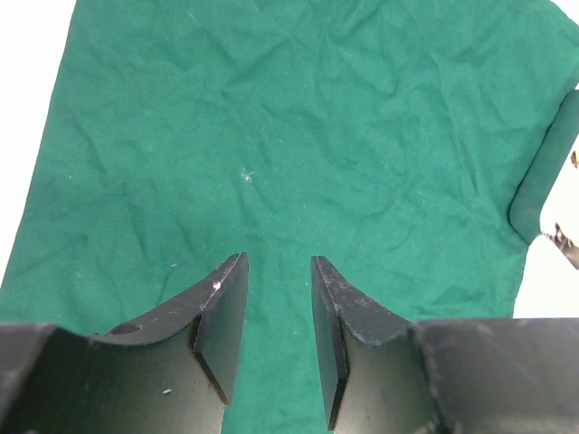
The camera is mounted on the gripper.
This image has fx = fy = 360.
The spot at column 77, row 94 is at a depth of 26 cm.
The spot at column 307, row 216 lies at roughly 35 cm from the camera.
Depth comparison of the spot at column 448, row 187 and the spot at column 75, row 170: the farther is the spot at column 448, row 187.
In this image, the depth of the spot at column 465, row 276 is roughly 45 cm.
